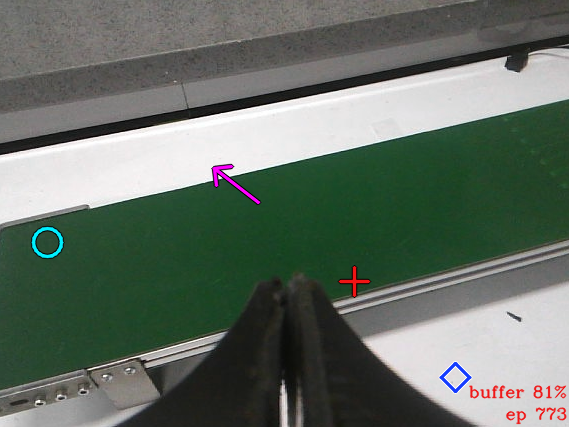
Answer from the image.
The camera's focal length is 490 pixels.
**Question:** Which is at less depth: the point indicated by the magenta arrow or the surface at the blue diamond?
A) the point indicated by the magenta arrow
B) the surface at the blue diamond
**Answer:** B) the surface at the blue diamond

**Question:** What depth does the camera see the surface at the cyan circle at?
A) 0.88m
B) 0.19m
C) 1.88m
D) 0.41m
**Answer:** D) 0.41m

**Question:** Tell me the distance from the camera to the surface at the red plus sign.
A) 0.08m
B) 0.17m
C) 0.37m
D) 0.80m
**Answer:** C) 0.37m

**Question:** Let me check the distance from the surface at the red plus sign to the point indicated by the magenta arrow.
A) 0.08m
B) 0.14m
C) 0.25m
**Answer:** C) 0.25m

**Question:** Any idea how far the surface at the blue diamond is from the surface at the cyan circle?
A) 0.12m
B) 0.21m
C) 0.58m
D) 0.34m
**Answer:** D) 0.34m

